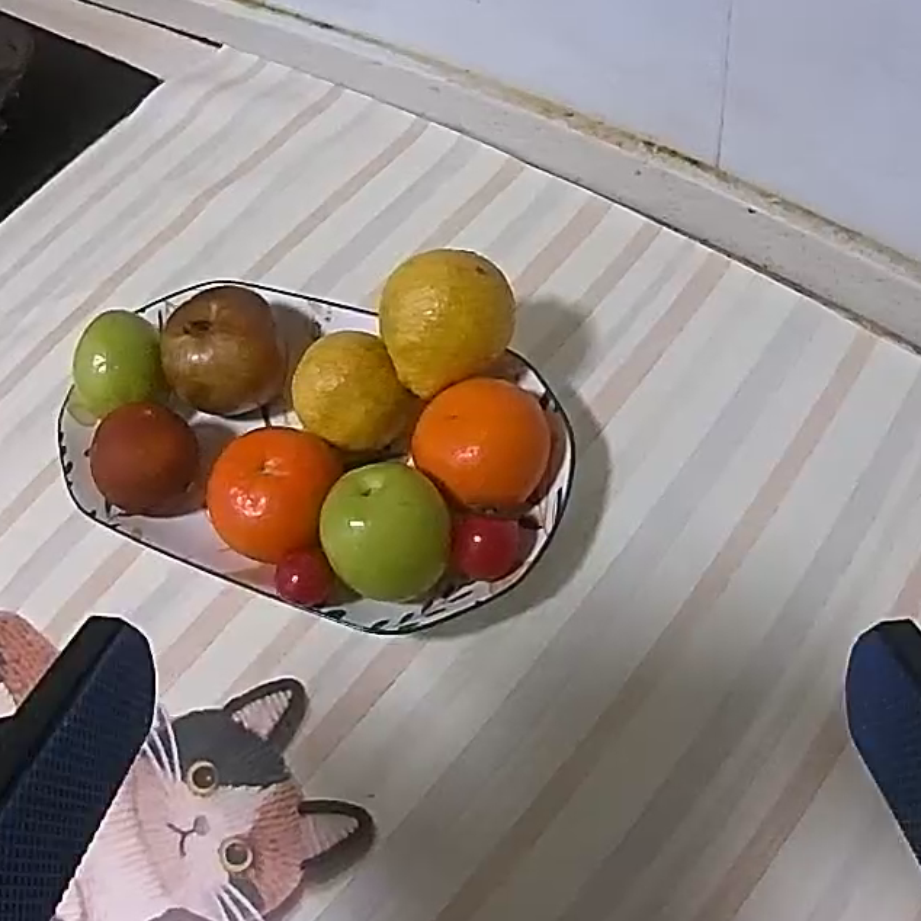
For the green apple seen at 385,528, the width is 5.3 cm.
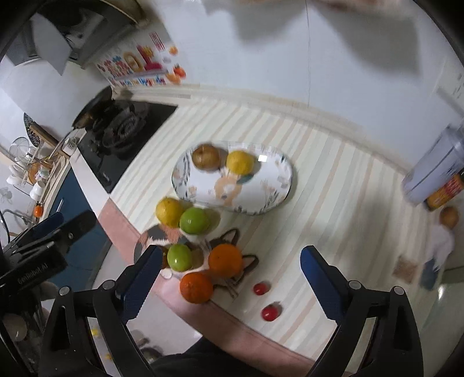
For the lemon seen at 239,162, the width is 5.5 cm.
